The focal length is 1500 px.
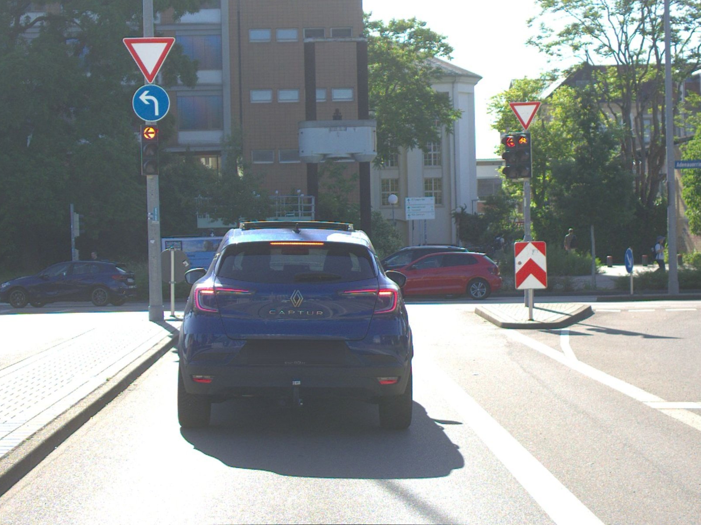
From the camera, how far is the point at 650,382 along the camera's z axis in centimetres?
1576

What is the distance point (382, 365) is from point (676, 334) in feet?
41.5

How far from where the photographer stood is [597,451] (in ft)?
35.1

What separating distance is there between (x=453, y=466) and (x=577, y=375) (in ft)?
21.7

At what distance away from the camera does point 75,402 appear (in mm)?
12445

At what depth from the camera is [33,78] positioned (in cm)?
6016

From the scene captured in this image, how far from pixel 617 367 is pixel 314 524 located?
33.0 ft

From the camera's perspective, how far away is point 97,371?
1531 centimetres

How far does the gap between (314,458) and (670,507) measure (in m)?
2.65

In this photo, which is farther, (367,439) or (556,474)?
(367,439)

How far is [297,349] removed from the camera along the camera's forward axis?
35.4ft

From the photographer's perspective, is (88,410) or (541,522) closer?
(541,522)

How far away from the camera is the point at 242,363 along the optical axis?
35.6 feet

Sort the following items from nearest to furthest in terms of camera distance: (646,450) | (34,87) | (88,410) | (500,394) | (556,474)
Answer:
(556,474), (646,450), (88,410), (500,394), (34,87)

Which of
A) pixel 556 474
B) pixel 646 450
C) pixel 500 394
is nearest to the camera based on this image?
pixel 556 474

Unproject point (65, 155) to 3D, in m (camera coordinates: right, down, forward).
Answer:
(-12.00, -4.49, 63.12)

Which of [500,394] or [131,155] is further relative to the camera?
[131,155]

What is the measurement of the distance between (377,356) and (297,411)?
2.30ft

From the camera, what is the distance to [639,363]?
59.1 feet

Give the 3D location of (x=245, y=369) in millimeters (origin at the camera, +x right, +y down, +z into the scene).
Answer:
(-753, 764, 10765)

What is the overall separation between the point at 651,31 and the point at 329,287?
68.2 metres

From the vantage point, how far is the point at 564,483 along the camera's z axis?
30.5 ft

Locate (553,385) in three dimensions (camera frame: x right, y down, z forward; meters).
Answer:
(2.06, 1.25, 15.29)
